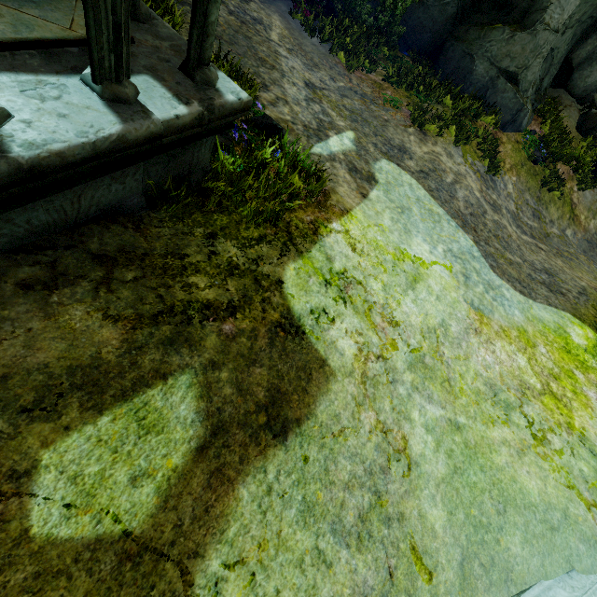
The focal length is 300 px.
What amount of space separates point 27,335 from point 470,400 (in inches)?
154

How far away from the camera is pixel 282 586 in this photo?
1761 millimetres

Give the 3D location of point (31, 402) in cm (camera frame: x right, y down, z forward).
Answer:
(-133, 52, 148)

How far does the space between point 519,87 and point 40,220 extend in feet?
38.8

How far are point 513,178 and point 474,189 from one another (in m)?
2.91

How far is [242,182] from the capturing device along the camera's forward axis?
321cm

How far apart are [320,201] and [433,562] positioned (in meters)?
3.78

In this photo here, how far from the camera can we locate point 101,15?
1405 mm

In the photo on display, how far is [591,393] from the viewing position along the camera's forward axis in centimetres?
430

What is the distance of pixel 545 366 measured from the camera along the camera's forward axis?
14.5ft

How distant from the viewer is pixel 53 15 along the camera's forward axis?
5.75 ft

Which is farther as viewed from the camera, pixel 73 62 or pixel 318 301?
pixel 318 301

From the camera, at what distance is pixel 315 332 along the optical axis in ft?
9.13

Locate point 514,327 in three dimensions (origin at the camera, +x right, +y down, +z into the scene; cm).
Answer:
(337, 46, 466)

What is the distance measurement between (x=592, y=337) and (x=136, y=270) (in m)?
7.15

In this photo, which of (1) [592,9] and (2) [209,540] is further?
(1) [592,9]

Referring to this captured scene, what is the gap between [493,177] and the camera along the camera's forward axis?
8.23 metres

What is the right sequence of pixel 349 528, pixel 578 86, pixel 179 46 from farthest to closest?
pixel 578 86 → pixel 179 46 → pixel 349 528

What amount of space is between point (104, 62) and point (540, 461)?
16.1 feet

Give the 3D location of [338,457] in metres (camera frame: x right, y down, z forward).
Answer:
(0.31, 1.22, 2.30)

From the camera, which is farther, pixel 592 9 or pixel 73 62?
pixel 592 9

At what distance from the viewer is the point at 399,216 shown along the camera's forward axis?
16.1ft

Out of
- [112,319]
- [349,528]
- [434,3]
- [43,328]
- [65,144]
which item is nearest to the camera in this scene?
[65,144]
